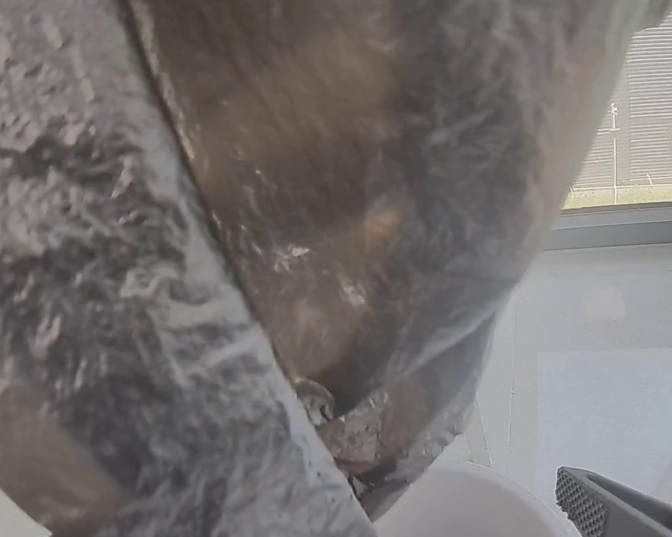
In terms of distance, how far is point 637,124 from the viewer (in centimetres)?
57.2

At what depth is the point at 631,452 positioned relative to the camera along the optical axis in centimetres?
33.3

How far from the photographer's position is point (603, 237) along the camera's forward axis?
0.664m

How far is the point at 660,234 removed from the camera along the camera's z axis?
0.590 meters

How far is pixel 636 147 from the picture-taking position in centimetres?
59.9
